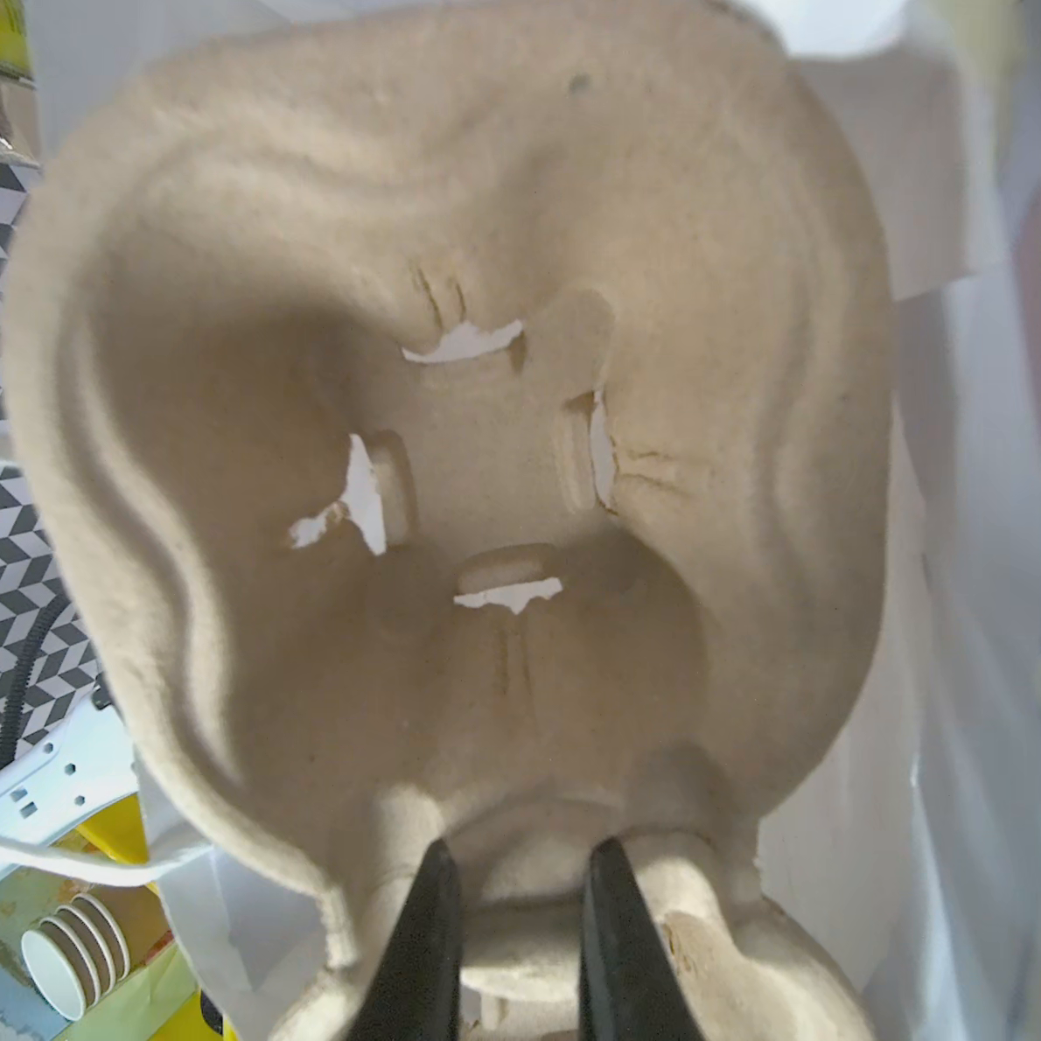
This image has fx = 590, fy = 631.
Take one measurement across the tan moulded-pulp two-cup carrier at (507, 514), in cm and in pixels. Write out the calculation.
Actual size ~ 10.6 cm
Edges: (40, 512), (884, 516)
Size in pixels = sqrt((884 - 40)**2 + (516 - 512)**2) = 844 px
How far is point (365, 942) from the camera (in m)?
0.090
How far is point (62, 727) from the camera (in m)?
0.341
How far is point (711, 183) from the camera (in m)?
0.067
